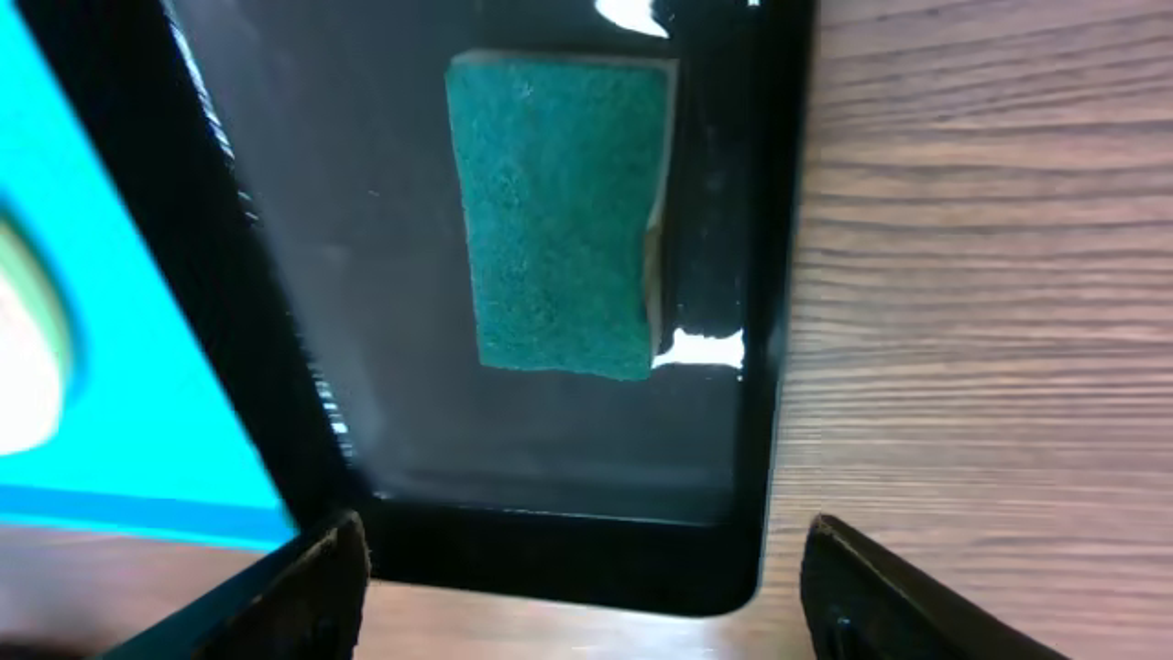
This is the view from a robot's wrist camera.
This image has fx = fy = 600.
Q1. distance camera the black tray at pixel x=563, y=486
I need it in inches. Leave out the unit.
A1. 10.2

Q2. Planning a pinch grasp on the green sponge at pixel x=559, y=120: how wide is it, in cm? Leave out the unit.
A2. 5.3

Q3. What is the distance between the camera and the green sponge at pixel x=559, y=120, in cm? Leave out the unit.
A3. 14.6

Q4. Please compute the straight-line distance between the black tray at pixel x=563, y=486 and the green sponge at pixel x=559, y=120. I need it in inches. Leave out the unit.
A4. 6.5

